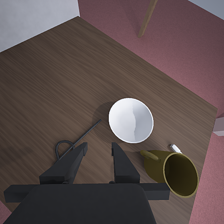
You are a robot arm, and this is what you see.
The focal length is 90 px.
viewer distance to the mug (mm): 244
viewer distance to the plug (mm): 277
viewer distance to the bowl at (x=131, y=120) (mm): 296
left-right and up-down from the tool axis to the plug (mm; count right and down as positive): [+221, +86]
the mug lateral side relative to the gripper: right
